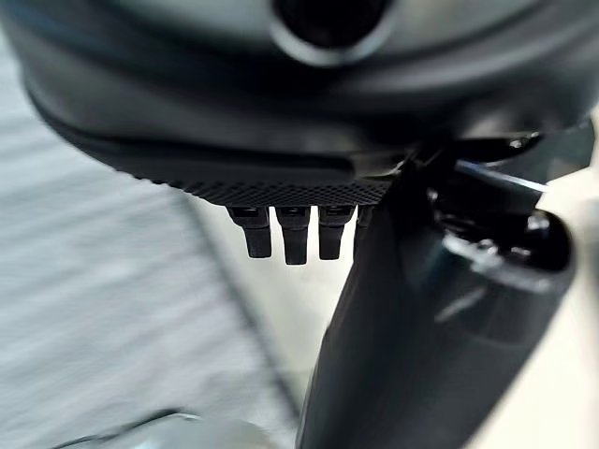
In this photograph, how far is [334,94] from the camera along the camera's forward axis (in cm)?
4.8

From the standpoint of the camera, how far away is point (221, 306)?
1.996ft

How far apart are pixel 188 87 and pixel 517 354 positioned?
0.072 meters

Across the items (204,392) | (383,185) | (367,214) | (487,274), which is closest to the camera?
(487,274)

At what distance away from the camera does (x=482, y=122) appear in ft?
0.166

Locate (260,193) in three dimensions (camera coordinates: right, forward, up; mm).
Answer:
(-14, 77, 12)

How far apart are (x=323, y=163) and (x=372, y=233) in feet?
0.064

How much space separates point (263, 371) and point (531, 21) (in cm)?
65.1

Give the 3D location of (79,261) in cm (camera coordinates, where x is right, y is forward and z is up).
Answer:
(-45.9, 55.6, -5.1)

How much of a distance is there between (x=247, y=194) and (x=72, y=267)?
656 millimetres

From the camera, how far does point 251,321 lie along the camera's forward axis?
0.616 metres

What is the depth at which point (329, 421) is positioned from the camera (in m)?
0.071

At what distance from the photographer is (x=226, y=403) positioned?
0.553 meters

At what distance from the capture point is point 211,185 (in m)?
0.073

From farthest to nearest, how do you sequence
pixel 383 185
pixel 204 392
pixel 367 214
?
pixel 204 392 > pixel 367 214 > pixel 383 185

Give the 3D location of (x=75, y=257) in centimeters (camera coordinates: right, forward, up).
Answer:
(-46.6, 55.6, -4.4)

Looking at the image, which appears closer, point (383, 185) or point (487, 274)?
point (487, 274)

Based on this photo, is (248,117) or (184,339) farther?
(184,339)

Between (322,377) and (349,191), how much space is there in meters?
0.050

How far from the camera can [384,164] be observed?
6.2 centimetres

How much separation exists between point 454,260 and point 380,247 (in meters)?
0.016

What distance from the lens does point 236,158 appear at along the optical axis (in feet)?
0.199

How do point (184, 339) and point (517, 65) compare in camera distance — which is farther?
point (184, 339)
